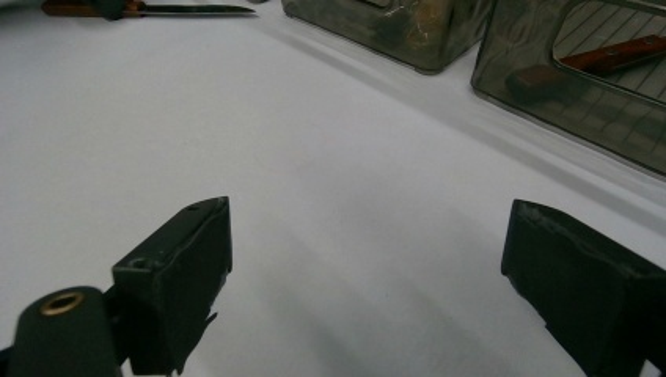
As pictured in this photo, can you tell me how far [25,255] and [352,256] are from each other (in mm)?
148

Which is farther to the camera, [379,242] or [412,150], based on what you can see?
[412,150]

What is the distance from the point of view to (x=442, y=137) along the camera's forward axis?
6.92 inches

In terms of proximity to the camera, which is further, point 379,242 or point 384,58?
point 384,58

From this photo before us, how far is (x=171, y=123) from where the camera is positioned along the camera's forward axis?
204mm

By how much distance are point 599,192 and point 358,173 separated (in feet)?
0.344

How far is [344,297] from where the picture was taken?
12.8 cm

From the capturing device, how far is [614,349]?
62 millimetres

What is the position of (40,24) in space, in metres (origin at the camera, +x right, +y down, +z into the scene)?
(-0.267, -0.150, 0.310)

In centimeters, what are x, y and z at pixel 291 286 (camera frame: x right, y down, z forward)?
(-1.6, 3.8, 13.3)

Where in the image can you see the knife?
[157,8]

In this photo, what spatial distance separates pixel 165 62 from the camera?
0.820 ft

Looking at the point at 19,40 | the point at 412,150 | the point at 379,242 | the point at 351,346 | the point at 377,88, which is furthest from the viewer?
the point at 19,40

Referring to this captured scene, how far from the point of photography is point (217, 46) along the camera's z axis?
0.257m

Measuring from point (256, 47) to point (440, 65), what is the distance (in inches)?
5.20

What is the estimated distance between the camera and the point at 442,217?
0.479ft

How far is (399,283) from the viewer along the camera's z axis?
0.130 metres

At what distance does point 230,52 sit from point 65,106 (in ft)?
0.378
